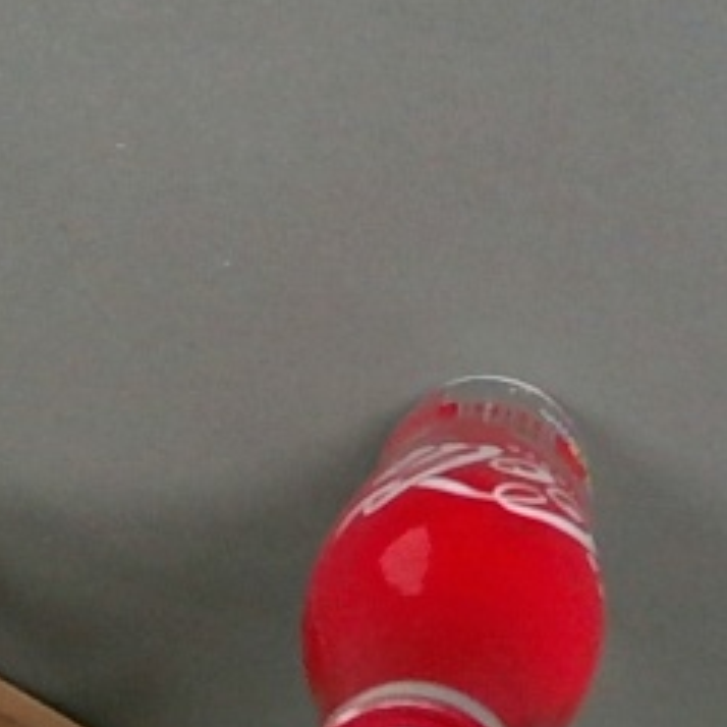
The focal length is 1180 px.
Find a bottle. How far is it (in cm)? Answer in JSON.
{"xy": [453, 591], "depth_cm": 18.2}
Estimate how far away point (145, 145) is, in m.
0.300
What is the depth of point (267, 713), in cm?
32.3
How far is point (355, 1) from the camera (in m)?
0.292
